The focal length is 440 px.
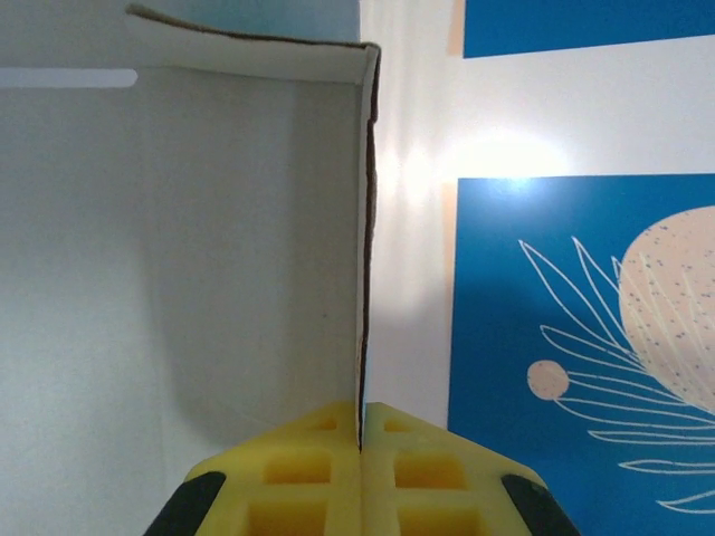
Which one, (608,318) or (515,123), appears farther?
(515,123)

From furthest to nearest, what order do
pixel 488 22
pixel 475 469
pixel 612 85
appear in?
pixel 488 22 → pixel 612 85 → pixel 475 469

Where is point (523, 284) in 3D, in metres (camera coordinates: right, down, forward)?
(0.158, 0.015, 0.412)

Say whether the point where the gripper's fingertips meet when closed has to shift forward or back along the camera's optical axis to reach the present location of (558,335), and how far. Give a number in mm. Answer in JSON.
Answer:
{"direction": "forward", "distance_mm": 306}

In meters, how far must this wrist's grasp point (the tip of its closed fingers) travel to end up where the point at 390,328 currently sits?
0.35

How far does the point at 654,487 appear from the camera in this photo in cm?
37.0

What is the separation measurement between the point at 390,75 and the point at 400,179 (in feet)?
0.37

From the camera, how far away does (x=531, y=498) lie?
6.0cm

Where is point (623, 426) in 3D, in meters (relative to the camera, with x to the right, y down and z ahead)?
(0.234, 0.138, 0.379)

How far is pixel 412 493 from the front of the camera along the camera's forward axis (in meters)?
0.06

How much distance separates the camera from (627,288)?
38.6 centimetres

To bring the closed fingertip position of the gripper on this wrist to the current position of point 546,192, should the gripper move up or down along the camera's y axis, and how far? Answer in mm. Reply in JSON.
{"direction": "up", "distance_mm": 105}

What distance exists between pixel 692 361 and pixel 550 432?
0.13 meters

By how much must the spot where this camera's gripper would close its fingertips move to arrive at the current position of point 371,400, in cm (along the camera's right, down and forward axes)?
(1.5, 10.1, 35.1)

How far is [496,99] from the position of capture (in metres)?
0.43

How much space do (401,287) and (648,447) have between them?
10.05 inches

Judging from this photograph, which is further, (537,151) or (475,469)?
(537,151)

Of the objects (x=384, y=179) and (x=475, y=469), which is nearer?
(x=475, y=469)

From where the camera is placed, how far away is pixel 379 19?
0.47m

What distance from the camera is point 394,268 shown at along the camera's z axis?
0.45 m

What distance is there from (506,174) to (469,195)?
1.56 inches

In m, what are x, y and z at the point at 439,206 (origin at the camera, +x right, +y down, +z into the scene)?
(0.084, -0.062, 0.440)

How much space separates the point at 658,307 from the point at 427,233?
0.699 feet

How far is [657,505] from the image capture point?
0.37 meters

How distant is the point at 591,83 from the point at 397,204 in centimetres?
21.3

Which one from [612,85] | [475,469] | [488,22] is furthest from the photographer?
[488,22]

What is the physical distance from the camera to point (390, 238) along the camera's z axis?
17.74 inches
